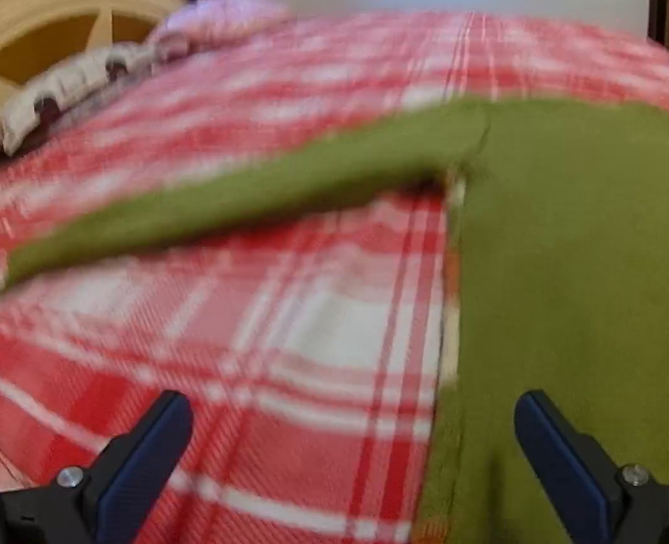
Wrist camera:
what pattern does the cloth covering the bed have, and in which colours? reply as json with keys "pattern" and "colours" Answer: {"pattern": "plaid", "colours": ["red", "white"]}
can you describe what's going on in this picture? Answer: a green long-sleeved garment is spread out on a bed with a red and white plaid cover, one sleeve stretched out to the left. two dark gripper fingers reach in from the bottom of the view, and some pillows or folded fabric sit at the back left.
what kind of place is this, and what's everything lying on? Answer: it looks like a bedroom, with things lying on a bed.
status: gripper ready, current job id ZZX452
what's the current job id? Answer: it's ZZX452
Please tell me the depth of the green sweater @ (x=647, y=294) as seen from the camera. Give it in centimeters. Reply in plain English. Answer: 14.0 centimetres from the camera.
